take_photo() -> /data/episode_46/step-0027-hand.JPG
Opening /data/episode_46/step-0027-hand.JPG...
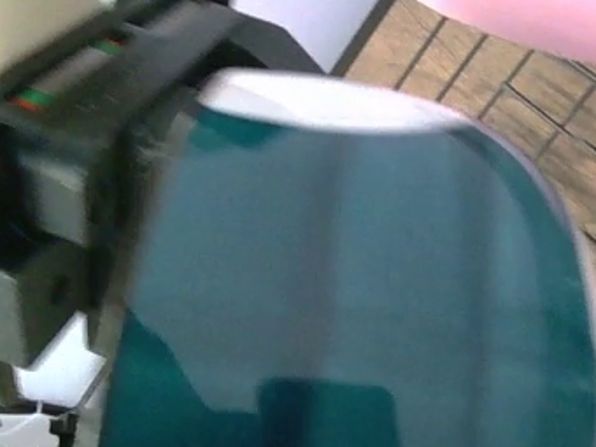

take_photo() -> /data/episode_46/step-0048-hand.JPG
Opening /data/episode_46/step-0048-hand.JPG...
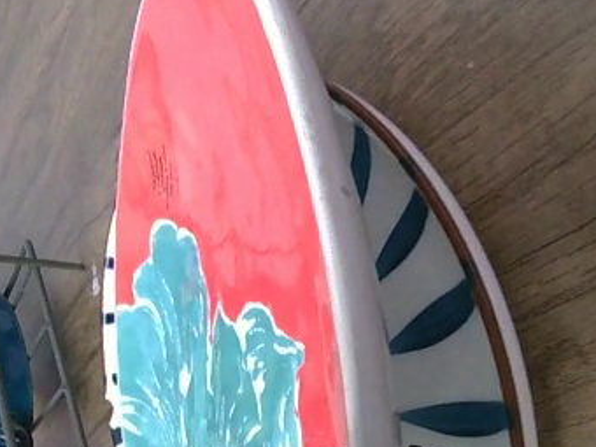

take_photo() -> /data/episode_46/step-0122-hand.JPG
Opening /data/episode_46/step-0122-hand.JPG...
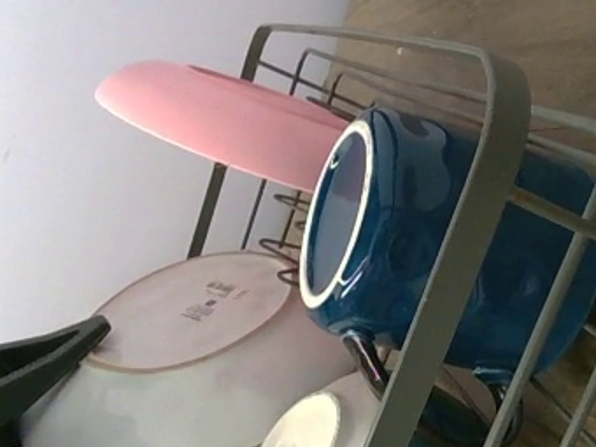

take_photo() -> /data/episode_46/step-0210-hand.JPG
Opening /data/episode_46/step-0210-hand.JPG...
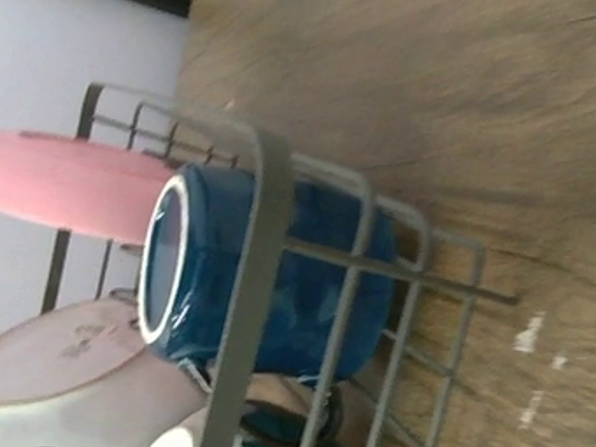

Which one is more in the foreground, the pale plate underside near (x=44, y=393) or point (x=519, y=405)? Point (x=519, y=405) sits closer.
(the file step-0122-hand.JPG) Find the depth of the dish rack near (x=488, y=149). 0.136 meters, roughly.
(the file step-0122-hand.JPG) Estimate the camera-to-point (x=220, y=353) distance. 0.346 meters.
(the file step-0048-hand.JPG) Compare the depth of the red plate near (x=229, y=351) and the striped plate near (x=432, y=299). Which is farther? The red plate is more distant.
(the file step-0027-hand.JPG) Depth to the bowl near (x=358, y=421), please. I'd say 0.070 meters.
